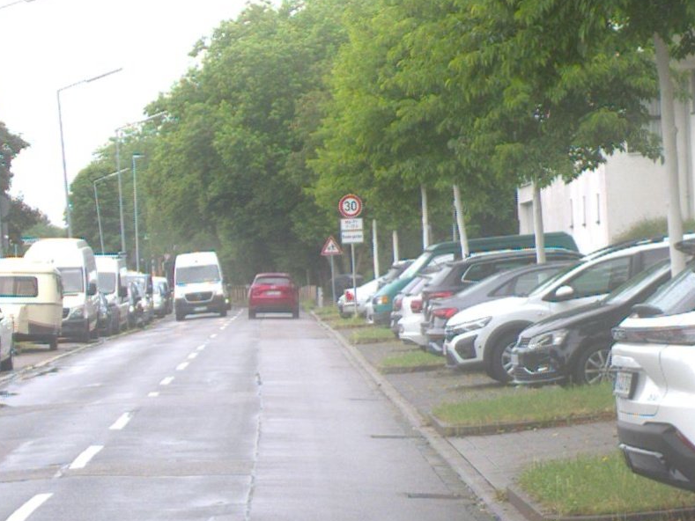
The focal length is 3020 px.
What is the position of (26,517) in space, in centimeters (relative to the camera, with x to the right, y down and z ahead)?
(-200, 159, 1875)

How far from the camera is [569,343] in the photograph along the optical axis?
3196 centimetres

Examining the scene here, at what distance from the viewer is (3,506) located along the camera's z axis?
19886 millimetres

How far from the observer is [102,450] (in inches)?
1033

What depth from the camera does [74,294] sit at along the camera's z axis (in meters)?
70.5

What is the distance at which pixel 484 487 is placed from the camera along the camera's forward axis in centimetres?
2212

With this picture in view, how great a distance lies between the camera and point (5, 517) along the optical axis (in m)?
18.9

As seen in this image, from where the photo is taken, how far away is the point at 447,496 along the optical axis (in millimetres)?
20850

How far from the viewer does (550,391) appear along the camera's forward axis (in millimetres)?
30211

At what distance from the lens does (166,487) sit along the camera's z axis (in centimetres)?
2108
